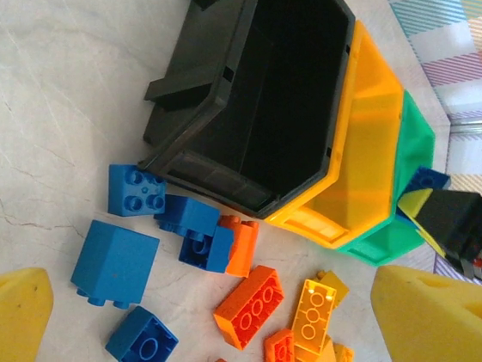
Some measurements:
> Does the blue lego near column 112, row 269 stretch wider than 3 cm? Reply YES or NO.
YES.
> How wide is the blue brick near column 136, row 190, so I know how far to open the claw? Reply in plain English.
I'd say 3.5 cm.
> Estimate how far from the lens the orange lego near column 256, row 297 is. Reply in plain English.
Somewhere near 28.7 cm.
> Longest side of the orange lego near column 256, row 297 — how long? Reply in plain English.
6.8 cm end to end.
> what's the real distance the blue lego near column 112, row 269 to the blue brick near column 136, row 190
Reply in plain English.
About 4.8 cm apart.
